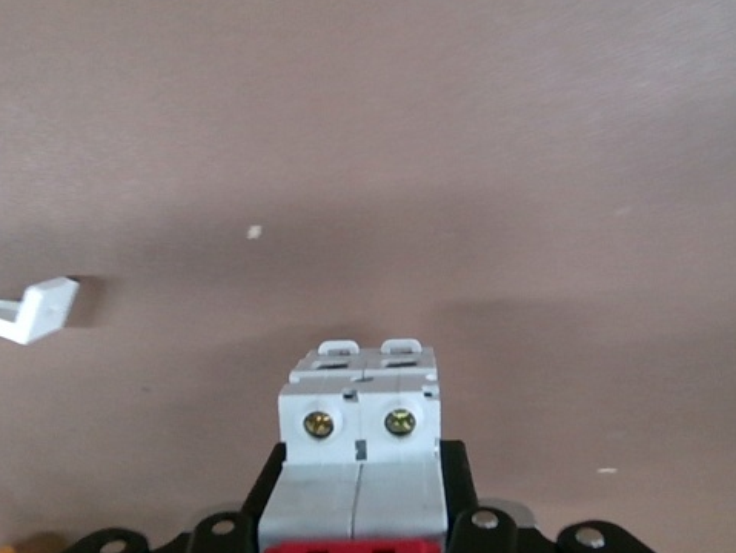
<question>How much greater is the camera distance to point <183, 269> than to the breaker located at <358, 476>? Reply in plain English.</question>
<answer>How much farther point <183, 269> is than the breaker located at <358, 476> from the camera: 9.2 cm.</answer>
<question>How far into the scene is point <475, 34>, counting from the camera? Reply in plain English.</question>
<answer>From where the picture was taken, point <475, 34> is about 19.5 cm away.</answer>
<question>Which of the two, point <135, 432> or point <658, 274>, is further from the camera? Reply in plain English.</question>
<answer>Ranking point <135, 432> and point <658, 274> by depth, the farther comes out as point <135, 432>.</answer>
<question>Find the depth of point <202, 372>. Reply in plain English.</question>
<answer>In camera coordinates, point <202, 372> has a depth of 23.1 cm.</answer>
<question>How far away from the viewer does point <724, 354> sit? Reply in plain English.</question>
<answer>The estimated depth of point <724, 354> from the camera is 20.6 cm.</answer>
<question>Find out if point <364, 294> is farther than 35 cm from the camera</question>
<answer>no</answer>
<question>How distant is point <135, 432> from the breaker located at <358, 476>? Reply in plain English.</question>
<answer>Straight-line distance, the breaker located at <358, 476> to point <135, 432>: 14.0 cm.</answer>
